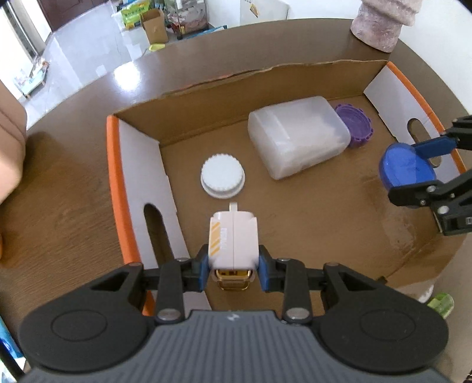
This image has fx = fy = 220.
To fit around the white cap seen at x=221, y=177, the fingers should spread 3.9 cm.
